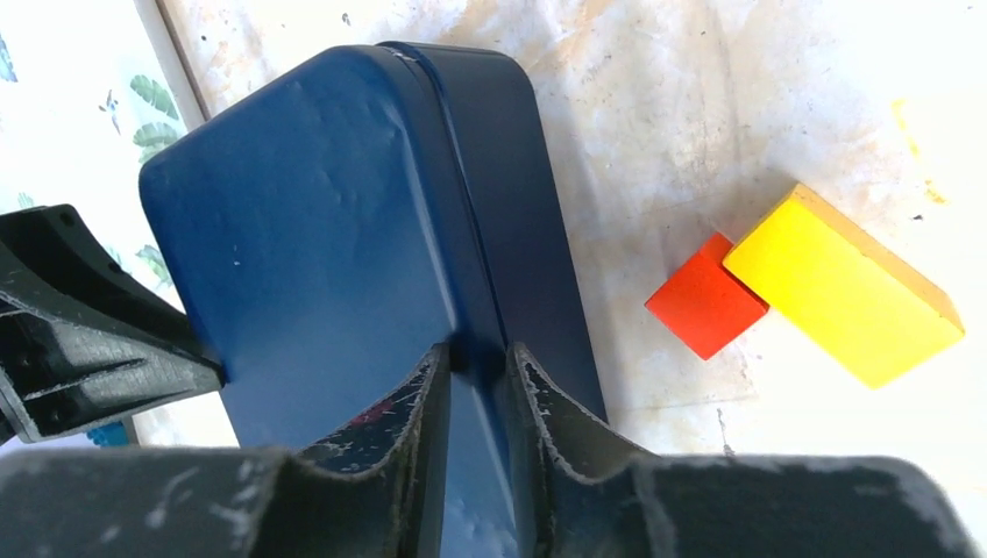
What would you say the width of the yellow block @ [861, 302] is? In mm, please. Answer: 30 mm.
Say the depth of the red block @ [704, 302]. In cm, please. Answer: 14.7 cm.
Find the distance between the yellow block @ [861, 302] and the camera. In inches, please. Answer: 4.9 in.
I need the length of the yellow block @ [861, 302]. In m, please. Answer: 0.050 m.
